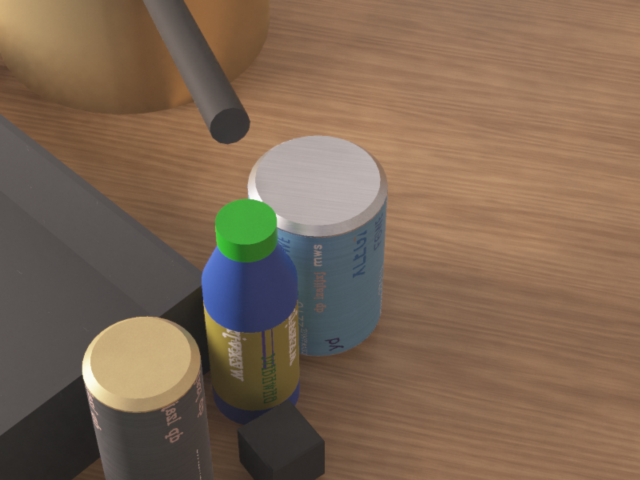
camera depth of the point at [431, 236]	839 millimetres
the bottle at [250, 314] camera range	673 millimetres
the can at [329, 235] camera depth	696 millimetres
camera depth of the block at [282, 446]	699 millimetres
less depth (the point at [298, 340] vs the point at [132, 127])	the point at [298, 340]
